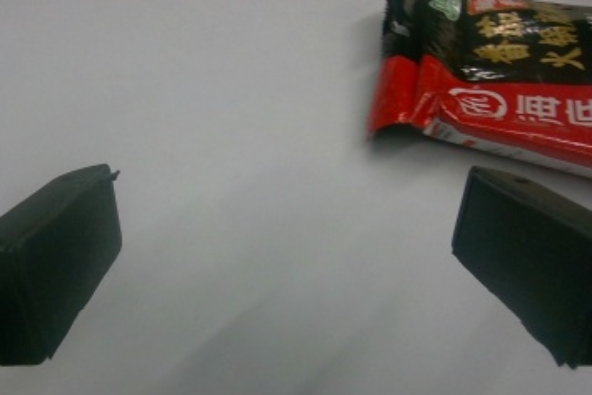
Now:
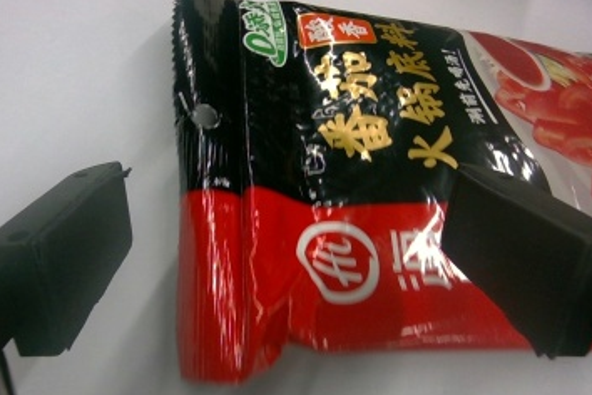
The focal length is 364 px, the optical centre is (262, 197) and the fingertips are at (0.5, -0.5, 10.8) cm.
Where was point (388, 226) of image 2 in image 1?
[518, 93]
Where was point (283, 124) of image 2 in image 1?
[450, 43]
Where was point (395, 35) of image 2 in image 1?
[545, 7]
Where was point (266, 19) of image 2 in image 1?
out of view
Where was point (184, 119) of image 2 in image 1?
[388, 32]
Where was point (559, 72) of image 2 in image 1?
out of view
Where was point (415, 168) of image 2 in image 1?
[545, 67]
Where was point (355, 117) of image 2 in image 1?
[502, 45]
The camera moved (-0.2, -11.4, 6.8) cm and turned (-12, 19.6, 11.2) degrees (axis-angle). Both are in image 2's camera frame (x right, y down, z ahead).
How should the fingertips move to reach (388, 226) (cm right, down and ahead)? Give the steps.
Match in image 1: (518, 93)
Lens distortion: small
Without the rotation = (518, 93) rotated by (12, -19.6, -11.2) degrees = (348, -7)
Parallax in y = -7 - 226 = -233 px
Pixels from centre = -7 - 197 = -204 px
Depth = (focal length * move down - pixels from centre * move ahead) / parallax = (364 * (-11.4) - (-204) * 6.8) / (-233) = (-4149.6 - (-1387.2)) / (-233) = -2762.4 / (-233) = 11.9 cm
Right of the camera = (x - centre x) * depth / focal length = (388 - 262) * 11.9 / 364 = 4.1 cm
Down from the camera = (y - centre y) * depth / focal length = (226 - 197) * 11.9 / 364 = 0.9 cm
From the fingertips = (right, down, depth) - fingertips = (4.1, 0.9, 11.9) - (0.5, -0.5, 10.8) = (3.6, 1.4, 1.1) cm
Between the fingers? maybe
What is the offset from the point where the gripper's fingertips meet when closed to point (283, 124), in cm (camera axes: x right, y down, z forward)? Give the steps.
Match in image 1: (450, 43)
Lens distortion: small
Without the rotation = (450, 43) rotated by (12, -19.6, -11.2) degrees = (285, -59)
Parallax in y = -59 - 124 = -183 px
Pixels from centre = -59 - 197 = -256 px
Depth = (focal length * move down - pixels from centre * move ahead) / parallax = (364 * (-11.4) - (-256) * 6.8) / (-183) = (-4149.6 - (-1740.8)) / (-183) = -2408.8 / (-183) = 13.2 cm
Right of the camera = (x - centre x) * depth / focal length = (283 - 262) * 13.2 / 364 = 0.8 cm
Down from the camera = (y - centre y) * depth / focal length = (124 - 197) * 13.2 / 364 = -2.6 cm
From the fingertips = (right, down, depth) - fingertips = (0.8, -2.6, 13.2) - (0.5, -0.5, 10.8) = (0.3, -2.1, 2.4) cm
Between the fingers? no
